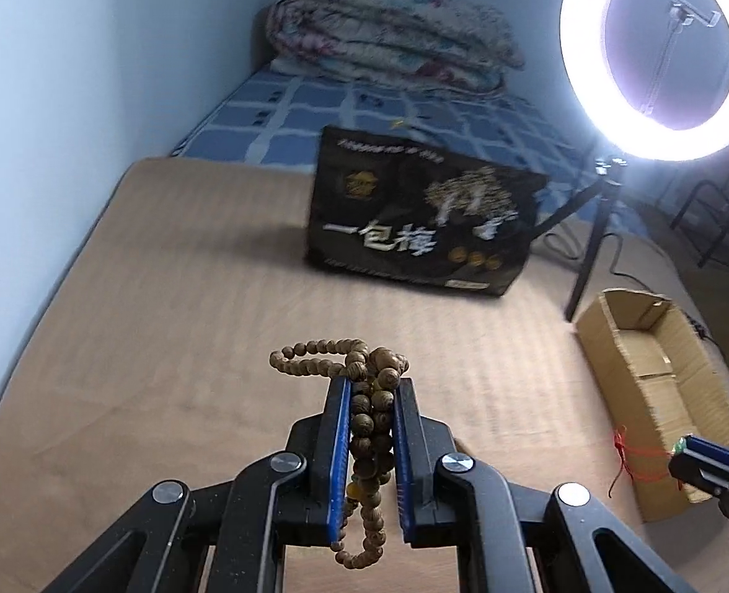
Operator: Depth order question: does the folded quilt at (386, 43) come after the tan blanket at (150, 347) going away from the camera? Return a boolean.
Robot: true
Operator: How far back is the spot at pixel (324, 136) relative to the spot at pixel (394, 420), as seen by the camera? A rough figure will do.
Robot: ~9 inches
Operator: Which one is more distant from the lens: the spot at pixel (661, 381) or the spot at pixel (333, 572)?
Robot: the spot at pixel (661, 381)
